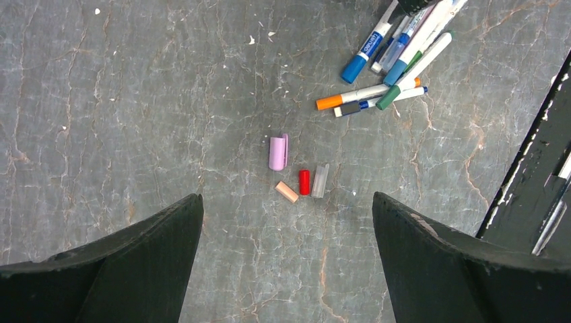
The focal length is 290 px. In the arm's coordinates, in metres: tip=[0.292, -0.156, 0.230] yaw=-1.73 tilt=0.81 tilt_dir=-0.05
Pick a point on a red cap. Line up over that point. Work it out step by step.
Red cap: at (304, 173)
Spot straight below the gripper: (307, 162)
Gap right in the picture ≈ -0.004 m
Gap up in the picture ≈ -0.012 m
Picture right, in the arm's axes = (cos(yaw), sin(yaw)) = (cos(-1.73), sin(-1.73)) = (-0.159, -0.987)
Picture up, in the arm's axes = (-sin(yaw), cos(yaw)) = (0.987, -0.159)
Move = gap right × picture right + gap up × picture up = -0.004 × (-0.159, -0.987) + (-0.012) × (0.987, -0.159) = (-0.011, 0.006) m
Target = tip + move = (0.292, -0.156) + (-0.011, 0.006) = (0.281, -0.150) m
Length of the move = √((-0.011)² + 0.006²) = 0.013 m
Lined up before the move (within 0.02 m)? 0.013 < 0.02, so yes
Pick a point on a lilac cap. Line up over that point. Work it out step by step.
Lilac cap: at (278, 142)
Spot straight below the gripper: (307, 162)
Gap right in the picture ≈ -0.034 m
Gap up in the picture ≈ 0.026 m
Picture right, in the arm's axes = (cos(yaw), sin(yaw)) = (cos(-1.73), sin(-1.73)) = (-0.159, -0.987)
Picture up, in the arm's axes = (-sin(yaw), cos(yaw)) = (0.987, -0.159)
Move = gap right × picture right + gap up × picture up = -0.034 × (-0.159, -0.987) + 0.026 × (0.987, -0.159) = (0.031, 0.029) m
Target = tip + move = (0.292, -0.156) + (0.031, 0.029) = (0.323, -0.127) m
Length of the move = √(0.031² + 0.029²) = 0.042 m
Lined up before the move (within 0.02 m)? 0.042 ≥ 0.02, so no
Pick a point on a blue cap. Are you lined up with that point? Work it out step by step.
Blue cap: at (351, 70)
Spot straight below the gripper: (307, 162)
Gap right in the picture ≈ 0.052 m
Gap up in the picture ≈ 0.109 m
Picture right, in the arm's axes = (cos(yaw), sin(yaw)) = (cos(-1.73), sin(-1.73)) = (-0.159, -0.987)
Picture up, in the arm's axes = (-sin(yaw), cos(yaw)) = (0.987, -0.159)
Move = gap right × picture right + gap up × picture up = 0.052 × (-0.159, -0.987) + 0.109 × (0.987, -0.159) = (0.099, -0.069) m
Target = tip + move = (0.292, -0.156) + (0.099, -0.069) = (0.391, -0.225) m
Length of the move = √(0.099² + (-0.069)²) = 0.121 m
Lined up (within 0.02 m)? 0.121 ≥ 0.02, so no
